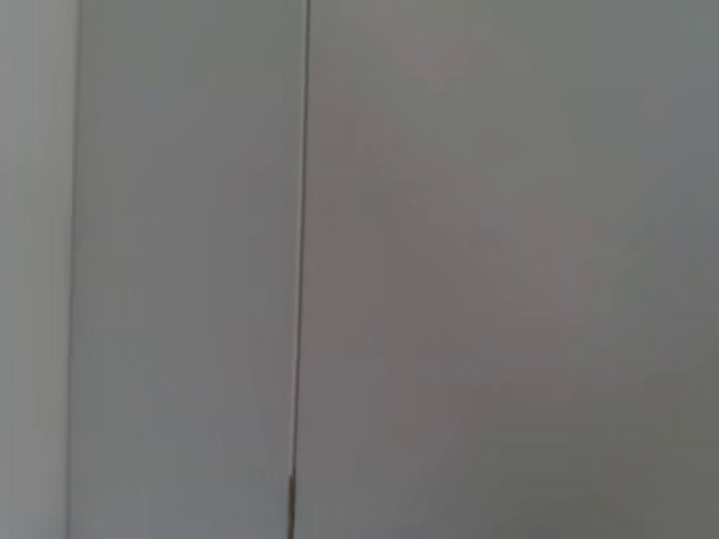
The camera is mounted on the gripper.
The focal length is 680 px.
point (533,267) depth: 0.32 metres
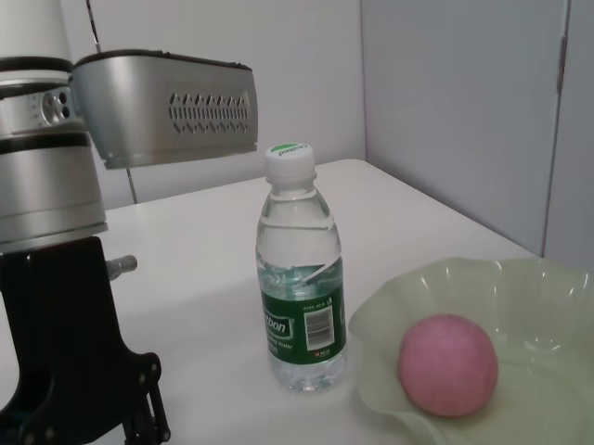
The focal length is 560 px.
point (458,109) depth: 0.65 metres
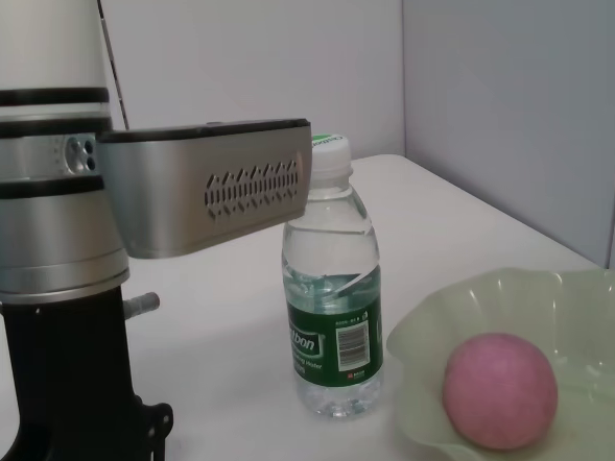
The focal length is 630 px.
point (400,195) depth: 0.75 metres
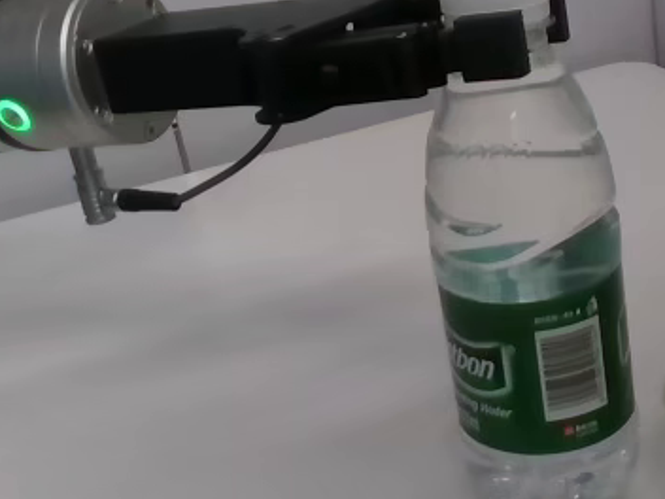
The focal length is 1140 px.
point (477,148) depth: 0.35 metres
